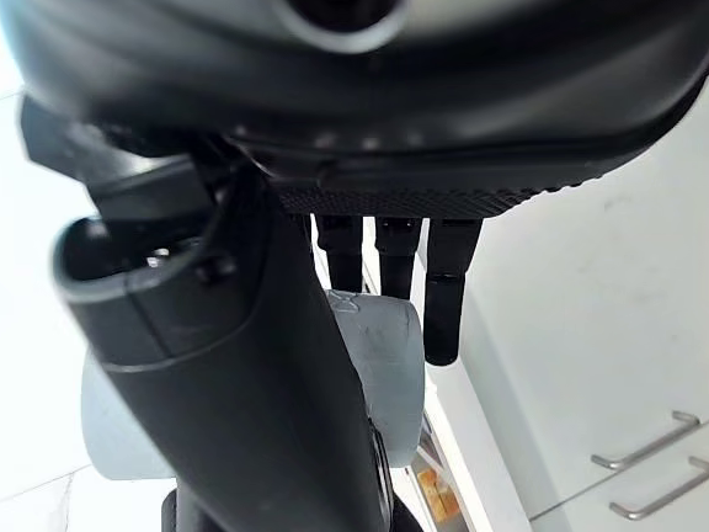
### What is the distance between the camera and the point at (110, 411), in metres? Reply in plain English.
The estimated depth of the point at (110, 411) from the camera is 0.113 m.

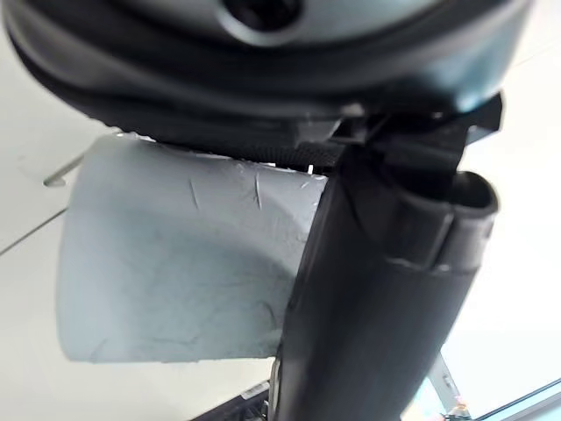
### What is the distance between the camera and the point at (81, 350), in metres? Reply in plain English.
The estimated depth of the point at (81, 350) from the camera is 0.078 m.

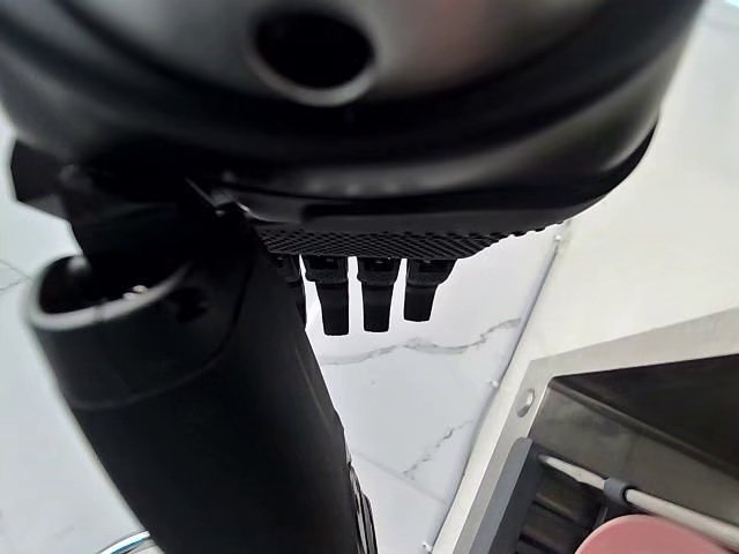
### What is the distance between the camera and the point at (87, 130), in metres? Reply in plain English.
The estimated depth of the point at (87, 130) from the camera is 0.044 m.

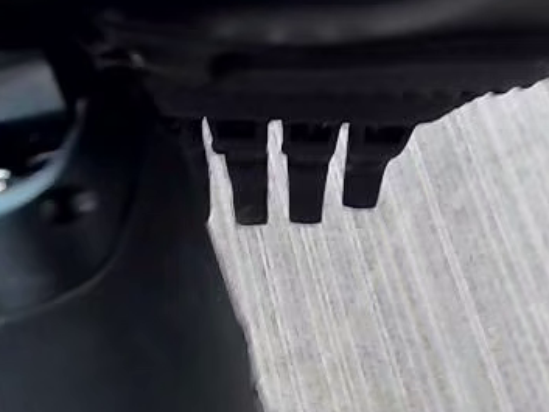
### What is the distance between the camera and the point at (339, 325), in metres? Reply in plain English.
The estimated depth of the point at (339, 325) from the camera is 0.539 m.

